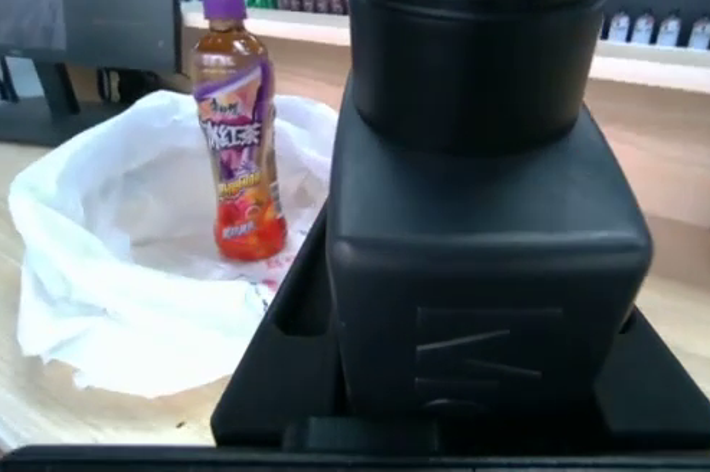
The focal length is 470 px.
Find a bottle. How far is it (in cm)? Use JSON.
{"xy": [231, 66], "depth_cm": 35.0}
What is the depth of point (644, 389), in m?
0.071
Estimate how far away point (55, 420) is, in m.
0.268
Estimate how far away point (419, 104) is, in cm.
6.0
